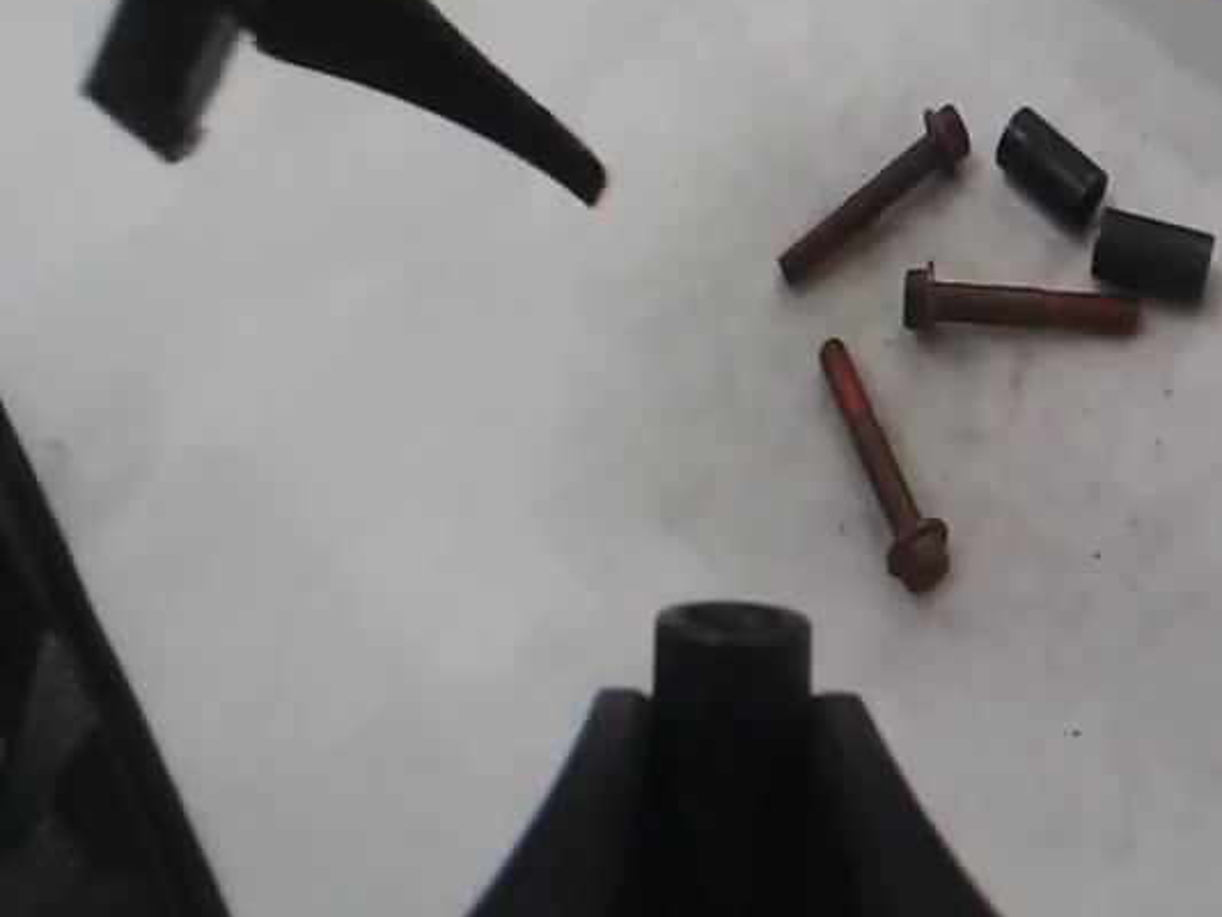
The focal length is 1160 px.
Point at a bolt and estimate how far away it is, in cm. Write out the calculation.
Position in the image: (945, 147)
Edge pixels: (795, 285), (960, 120)
Apparent size = √((960 − 795)² + (285 − 120)²) = 233 px
True size ≈ 7.3 cm
Distance = focal length × true size ÷ apparent size = 1160 × 7.3 ÷ 233 = 36.3 cm
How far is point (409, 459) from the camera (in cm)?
38.3
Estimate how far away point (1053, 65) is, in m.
0.38
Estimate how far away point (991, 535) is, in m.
0.33
